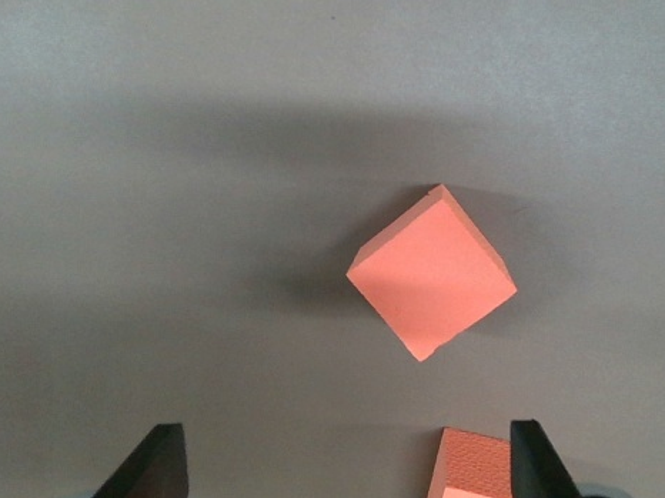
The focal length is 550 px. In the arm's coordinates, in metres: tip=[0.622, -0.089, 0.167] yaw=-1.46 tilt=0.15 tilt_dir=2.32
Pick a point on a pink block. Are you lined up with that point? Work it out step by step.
Pink block: at (431, 276)
Spot straight below the gripper: (388, 303)
Offset right in the image ≈ 0.022 m
Offset up in the image ≈ 0.014 m
Image right, in the arm's axes = (cos(yaw), sin(yaw)) = (cos(-1.46), sin(-1.46)) = (0.111, -0.994)
Image up, in the arm's axes = (-sin(yaw), cos(yaw)) = (0.994, 0.111)
Move = offset right × image right + offset up × image up = 0.022 × (0.111, -0.994) + 0.014 × (0.994, 0.111) = (0.016, -0.020) m
Target = tip + move = (0.622, -0.089) + (0.016, -0.020) = (0.638, -0.109) m
Distance to move = √(0.016² + (-0.020)²) = 0.026 m
Lined up (within 0.02 m)? 0.026 ≥ 0.02, so no
